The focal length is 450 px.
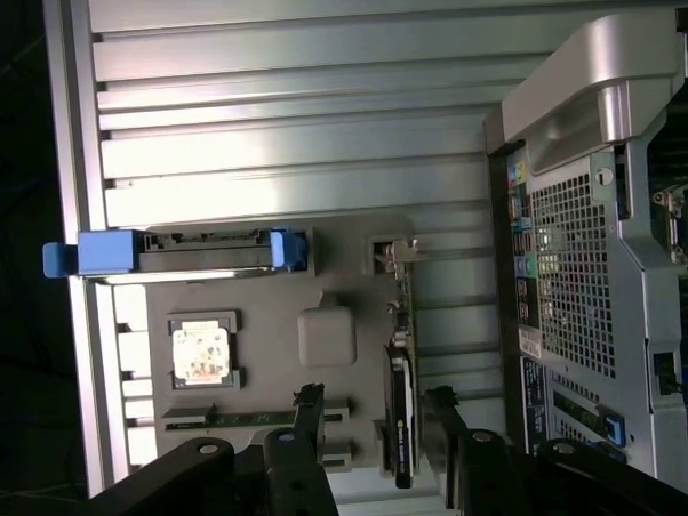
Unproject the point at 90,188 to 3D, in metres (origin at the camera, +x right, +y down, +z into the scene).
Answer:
(-0.209, -0.057, 0.373)

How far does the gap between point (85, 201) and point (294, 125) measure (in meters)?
0.185

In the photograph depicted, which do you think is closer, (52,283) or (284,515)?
(284,515)

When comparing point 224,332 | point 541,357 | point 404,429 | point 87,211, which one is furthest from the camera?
point 87,211

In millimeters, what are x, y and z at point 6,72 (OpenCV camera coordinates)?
(-906, -498, 1217)

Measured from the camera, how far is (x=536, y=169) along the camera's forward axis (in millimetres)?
307

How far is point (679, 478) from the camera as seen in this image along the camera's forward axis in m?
0.203

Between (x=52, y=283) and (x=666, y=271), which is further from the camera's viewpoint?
(x=52, y=283)

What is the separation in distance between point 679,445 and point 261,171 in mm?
324

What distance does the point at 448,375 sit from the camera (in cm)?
37.3

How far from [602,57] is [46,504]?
1582 mm

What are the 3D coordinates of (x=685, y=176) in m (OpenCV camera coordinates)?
(0.271, -0.065, 0.352)

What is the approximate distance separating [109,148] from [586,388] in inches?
15.51

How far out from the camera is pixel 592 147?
23.2 centimetres

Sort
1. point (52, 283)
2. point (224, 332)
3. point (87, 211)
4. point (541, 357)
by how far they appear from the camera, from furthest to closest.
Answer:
point (52, 283) → point (87, 211) → point (224, 332) → point (541, 357)

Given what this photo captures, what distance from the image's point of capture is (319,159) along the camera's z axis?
1.223 ft

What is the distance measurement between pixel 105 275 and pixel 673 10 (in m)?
0.290

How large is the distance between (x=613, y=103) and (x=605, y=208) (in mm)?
51

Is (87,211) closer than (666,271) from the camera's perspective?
No

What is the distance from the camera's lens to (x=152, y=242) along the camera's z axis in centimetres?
21.8

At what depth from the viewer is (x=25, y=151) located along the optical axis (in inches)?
47.54

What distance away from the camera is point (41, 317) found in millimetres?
1206

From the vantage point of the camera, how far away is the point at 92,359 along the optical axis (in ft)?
1.220
